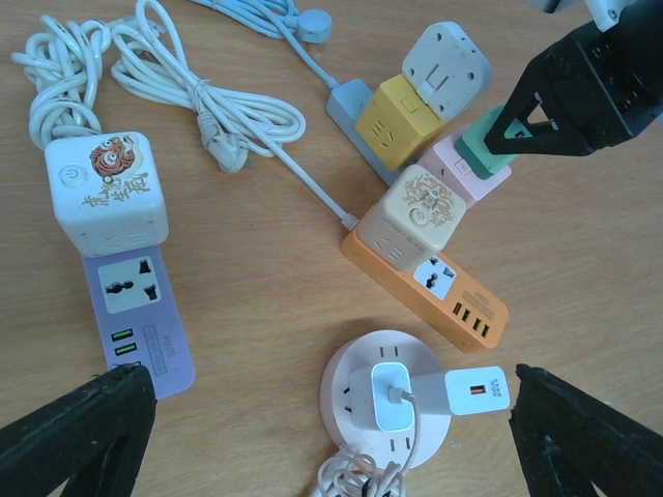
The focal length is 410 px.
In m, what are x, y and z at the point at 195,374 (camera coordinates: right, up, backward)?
(-0.096, -0.093, -0.291)

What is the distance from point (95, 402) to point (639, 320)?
0.557 m

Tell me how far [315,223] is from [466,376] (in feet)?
0.589

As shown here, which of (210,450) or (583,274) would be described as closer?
(210,450)

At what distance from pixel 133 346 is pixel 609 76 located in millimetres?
317

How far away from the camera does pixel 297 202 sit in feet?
1.216

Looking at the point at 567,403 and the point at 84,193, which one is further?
the point at 84,193

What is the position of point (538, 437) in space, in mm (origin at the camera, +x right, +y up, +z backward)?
(43, -40, -83)

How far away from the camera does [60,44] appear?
1.012 ft

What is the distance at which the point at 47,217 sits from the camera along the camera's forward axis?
29.7 cm

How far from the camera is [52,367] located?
0.265 m

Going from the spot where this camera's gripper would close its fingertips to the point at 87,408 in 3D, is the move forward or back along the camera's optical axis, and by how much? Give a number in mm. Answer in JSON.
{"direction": "back", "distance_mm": 23}

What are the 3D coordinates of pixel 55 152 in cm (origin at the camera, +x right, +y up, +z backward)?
(-15.5, 5.3, -22.8)

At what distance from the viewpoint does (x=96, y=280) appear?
26.5cm

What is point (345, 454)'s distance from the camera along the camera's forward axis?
285 mm

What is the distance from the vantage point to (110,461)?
0.082 m

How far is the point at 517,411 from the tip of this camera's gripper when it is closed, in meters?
0.043

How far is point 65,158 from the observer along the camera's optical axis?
0.229 m

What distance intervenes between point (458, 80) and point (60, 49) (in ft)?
1.005

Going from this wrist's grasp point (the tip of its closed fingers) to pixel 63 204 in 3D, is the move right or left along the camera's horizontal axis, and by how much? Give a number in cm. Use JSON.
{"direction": "left", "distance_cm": 14.5}

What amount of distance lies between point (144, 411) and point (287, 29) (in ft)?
1.370

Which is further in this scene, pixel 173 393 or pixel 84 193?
pixel 173 393

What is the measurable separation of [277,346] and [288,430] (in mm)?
61

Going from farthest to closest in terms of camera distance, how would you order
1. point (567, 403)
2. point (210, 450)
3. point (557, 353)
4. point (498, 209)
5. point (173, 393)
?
1. point (498, 209)
2. point (557, 353)
3. point (210, 450)
4. point (173, 393)
5. point (567, 403)

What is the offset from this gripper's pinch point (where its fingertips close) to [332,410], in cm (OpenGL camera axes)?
(0.2, -8.3, -19.2)

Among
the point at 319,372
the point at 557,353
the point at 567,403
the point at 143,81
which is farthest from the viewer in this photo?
the point at 557,353

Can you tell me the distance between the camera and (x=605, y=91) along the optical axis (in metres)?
0.208
